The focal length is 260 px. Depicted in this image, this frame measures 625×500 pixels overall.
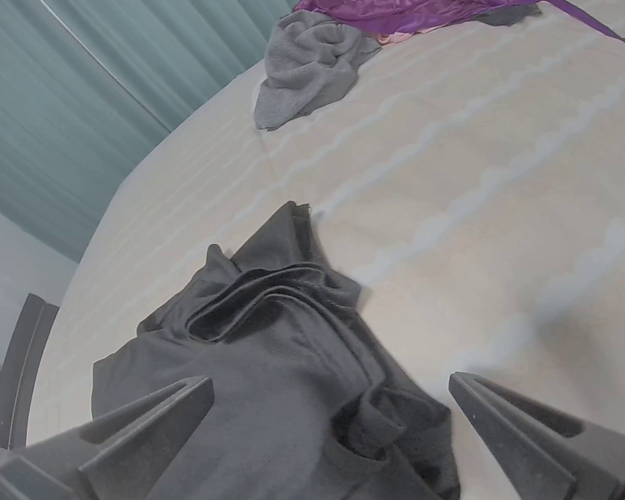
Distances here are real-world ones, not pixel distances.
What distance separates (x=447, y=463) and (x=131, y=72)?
1.845m

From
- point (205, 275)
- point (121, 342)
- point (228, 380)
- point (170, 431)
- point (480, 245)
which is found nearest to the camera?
point (170, 431)

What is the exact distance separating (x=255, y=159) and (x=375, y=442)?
0.332 meters

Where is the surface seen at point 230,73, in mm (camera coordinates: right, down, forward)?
(-474, -999, 1273)

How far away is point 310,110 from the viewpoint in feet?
1.081

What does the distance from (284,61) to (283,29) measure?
0.187 ft

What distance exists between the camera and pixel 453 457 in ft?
0.275

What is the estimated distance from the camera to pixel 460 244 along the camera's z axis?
0.134 m

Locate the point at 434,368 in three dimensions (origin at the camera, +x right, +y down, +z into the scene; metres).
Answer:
(0.058, 0.056, 0.110)

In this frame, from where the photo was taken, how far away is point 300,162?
26.9 cm

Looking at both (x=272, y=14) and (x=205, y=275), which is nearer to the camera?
(x=205, y=275)

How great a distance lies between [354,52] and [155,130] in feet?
5.087

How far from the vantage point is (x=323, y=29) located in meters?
0.298

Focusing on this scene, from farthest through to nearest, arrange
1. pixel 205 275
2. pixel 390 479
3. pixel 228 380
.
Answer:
1. pixel 205 275
2. pixel 228 380
3. pixel 390 479

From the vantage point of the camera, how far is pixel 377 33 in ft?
1.144

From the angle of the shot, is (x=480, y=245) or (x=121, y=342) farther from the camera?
(x=121, y=342)

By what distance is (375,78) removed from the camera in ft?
0.978

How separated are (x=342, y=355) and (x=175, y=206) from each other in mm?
407

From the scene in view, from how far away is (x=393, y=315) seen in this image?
13.6 centimetres

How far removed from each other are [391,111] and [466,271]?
0.188 meters

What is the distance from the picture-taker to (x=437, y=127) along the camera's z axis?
0.190 metres

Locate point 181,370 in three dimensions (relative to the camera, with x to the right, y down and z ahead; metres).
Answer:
(-0.096, 0.086, 0.167)
